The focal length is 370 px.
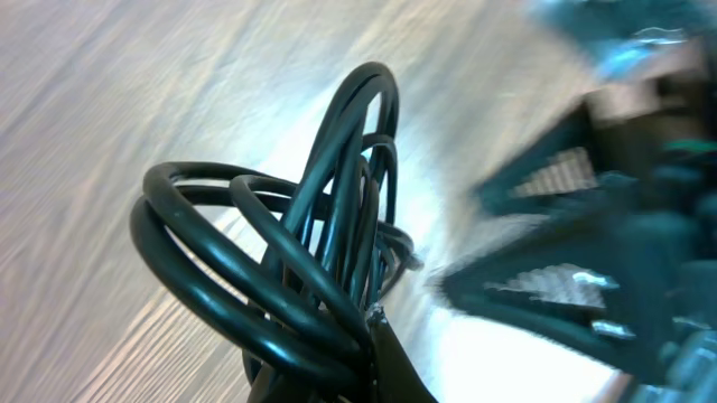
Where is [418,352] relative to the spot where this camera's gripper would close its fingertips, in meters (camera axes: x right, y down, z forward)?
(0.052, 0.096, 0.219)

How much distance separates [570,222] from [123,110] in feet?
1.238

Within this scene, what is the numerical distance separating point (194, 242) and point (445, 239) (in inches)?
11.08

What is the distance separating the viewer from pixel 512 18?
350 millimetres

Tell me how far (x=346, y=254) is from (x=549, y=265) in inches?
2.80

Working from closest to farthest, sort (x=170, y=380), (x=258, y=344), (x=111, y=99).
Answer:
(x=258, y=344) → (x=170, y=380) → (x=111, y=99)

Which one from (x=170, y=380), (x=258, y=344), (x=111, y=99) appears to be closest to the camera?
(x=258, y=344)

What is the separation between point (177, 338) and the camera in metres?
0.314

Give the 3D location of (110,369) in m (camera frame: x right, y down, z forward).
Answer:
(-0.215, 0.145, 0.311)

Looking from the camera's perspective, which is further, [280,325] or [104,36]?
[104,36]

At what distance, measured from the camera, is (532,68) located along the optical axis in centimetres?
34.4

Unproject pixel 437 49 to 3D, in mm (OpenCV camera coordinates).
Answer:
(74, -146, 346)

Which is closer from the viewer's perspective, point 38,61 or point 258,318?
point 258,318

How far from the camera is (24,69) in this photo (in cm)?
34.3

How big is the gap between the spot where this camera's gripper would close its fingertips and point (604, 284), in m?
0.078

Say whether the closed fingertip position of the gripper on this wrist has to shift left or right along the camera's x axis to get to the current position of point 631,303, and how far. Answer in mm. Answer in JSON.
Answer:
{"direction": "right", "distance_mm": 82}

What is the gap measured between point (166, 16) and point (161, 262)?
37.5 centimetres

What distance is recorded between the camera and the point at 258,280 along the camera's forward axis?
0.069m

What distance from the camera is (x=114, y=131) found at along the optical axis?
1.102ft

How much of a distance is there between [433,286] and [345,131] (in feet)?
0.837

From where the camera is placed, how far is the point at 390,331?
80 millimetres

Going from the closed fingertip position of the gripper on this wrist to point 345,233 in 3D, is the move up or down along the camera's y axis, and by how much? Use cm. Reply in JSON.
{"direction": "up", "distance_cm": 2.6}

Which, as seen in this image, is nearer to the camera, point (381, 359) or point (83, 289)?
point (381, 359)

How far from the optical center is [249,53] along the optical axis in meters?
0.345

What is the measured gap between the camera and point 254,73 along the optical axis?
0.343 m

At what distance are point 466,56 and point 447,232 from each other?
0.169 metres

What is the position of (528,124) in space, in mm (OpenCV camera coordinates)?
(157, -72, 338)
